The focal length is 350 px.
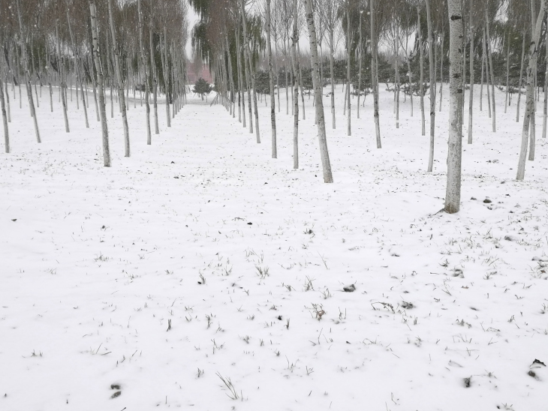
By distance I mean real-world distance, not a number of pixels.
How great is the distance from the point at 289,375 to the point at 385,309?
1.44 metres

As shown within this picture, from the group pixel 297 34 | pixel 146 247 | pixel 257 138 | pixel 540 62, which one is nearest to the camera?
pixel 146 247

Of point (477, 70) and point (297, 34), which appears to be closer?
point (297, 34)

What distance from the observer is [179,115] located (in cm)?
3371

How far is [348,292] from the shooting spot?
4072 millimetres

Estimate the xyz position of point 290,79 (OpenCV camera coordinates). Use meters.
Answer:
(1.82, -14.85, 41.28)

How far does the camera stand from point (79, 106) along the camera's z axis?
99.9 feet

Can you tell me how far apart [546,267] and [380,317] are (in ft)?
8.18

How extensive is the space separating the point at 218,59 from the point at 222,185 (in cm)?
3232

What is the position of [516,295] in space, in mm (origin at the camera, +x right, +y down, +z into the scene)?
(2562, 947, 3912)

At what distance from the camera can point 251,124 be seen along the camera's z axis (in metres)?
22.2

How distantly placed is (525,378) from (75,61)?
28992 millimetres

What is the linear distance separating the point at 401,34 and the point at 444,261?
2732cm

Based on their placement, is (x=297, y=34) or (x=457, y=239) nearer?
(x=457, y=239)

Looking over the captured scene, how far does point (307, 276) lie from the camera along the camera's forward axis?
14.5ft

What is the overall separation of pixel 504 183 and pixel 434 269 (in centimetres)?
708

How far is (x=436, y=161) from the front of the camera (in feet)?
52.7

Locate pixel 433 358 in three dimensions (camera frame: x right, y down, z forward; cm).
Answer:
(125, 121, 290)

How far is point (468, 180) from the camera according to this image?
10.7 meters

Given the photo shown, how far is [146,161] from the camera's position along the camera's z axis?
14470 millimetres

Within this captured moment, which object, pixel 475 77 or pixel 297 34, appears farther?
pixel 475 77

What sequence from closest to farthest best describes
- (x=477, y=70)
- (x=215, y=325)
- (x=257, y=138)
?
(x=215, y=325)
(x=257, y=138)
(x=477, y=70)

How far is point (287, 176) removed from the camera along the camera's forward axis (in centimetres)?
1163
